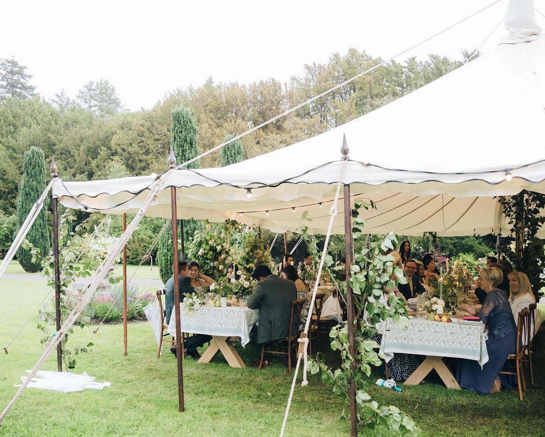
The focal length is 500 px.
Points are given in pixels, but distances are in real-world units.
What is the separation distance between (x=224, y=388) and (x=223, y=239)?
305cm

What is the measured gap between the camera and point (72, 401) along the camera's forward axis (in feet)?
16.7

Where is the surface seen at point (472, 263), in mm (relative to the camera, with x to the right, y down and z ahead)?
(5881, 1333, 14874)

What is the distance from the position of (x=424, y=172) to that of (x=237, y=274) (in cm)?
498

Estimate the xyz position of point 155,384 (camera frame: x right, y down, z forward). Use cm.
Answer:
(-130, 184, 557)

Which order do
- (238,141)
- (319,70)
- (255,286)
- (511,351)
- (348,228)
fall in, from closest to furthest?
1. (348,228)
2. (511,351)
3. (255,286)
4. (238,141)
5. (319,70)

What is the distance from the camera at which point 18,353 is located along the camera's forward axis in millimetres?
7158

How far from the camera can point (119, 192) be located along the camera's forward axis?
15.8ft

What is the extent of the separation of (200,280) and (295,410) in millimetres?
3225

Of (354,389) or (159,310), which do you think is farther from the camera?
(159,310)

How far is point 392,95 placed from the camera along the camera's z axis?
79.1ft

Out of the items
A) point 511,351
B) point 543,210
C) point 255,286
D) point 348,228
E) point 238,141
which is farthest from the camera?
point 238,141

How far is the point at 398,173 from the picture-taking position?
3821 mm

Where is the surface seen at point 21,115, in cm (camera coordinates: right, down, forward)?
(-1550, -635, 3112)

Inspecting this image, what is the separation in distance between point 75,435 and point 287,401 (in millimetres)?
2002

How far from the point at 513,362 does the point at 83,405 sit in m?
4.59

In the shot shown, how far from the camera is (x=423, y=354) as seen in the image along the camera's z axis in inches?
204

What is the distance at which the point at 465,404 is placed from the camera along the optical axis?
4.89 meters

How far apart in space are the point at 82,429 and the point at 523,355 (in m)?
4.39

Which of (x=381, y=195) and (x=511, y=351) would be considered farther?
(x=381, y=195)

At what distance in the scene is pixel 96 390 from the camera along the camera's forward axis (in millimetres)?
5443

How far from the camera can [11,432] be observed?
4207 millimetres
